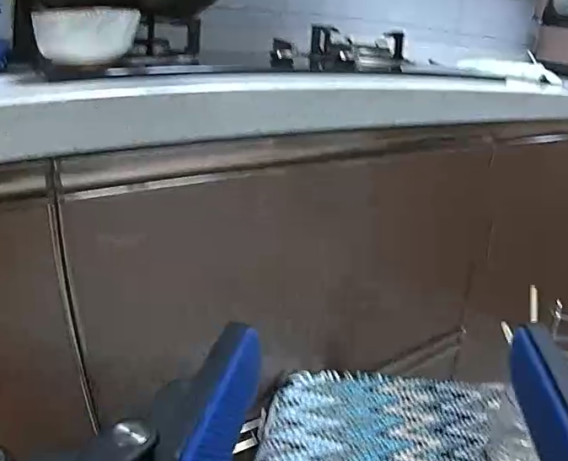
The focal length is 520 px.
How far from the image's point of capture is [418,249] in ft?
2.157

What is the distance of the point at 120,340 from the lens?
1.523 feet

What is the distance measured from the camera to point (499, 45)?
1.460 m

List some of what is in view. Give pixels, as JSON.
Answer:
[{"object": "holder", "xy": [517, 442]}]

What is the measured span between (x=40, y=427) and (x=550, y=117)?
81.2 centimetres

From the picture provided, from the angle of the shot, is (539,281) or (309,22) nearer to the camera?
(539,281)

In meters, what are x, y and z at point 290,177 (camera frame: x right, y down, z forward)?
(0.006, -0.051, 0.505)

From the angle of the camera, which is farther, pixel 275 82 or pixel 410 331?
pixel 410 331

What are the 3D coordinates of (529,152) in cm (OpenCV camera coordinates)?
(38.1, -12.0, 73.7)

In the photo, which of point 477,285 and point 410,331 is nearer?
point 410,331

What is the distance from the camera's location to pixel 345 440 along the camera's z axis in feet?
1.666

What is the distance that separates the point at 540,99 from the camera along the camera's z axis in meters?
0.693

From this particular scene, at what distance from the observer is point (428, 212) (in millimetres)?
643

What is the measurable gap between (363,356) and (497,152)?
0.342m

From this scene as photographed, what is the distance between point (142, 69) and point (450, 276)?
50.3 centimetres

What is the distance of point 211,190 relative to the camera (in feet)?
1.520

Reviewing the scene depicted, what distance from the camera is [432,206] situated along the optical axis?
25.27 inches

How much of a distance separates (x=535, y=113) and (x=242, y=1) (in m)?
0.631
